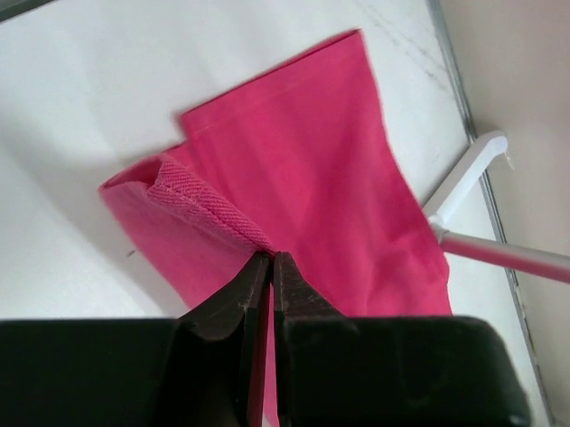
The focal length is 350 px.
Question: what is distance between point (47,218) and point (502,190)
(in cm)
Answer: 55.2 centimetres

Question: In this picture, how far from the camera is point (426,129), in cm?
Answer: 41.8 centimetres

Question: is point (47,218) nearer to camera compared to point (223,331)
(Y/N)
Answer: N

Question: between point (502,190) and point (193,302) which is further from camera
Answer: point (502,190)

Question: What distance separates point (489,159) from the camera, in cm?
Answer: 45.1 centimetres

